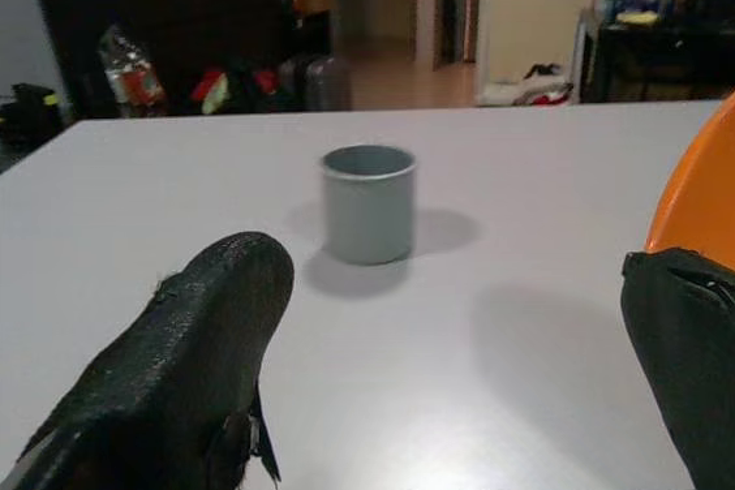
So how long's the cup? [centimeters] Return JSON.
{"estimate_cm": 10.0}
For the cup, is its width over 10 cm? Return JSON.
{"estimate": false}
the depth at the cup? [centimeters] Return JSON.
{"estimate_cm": 37.9}
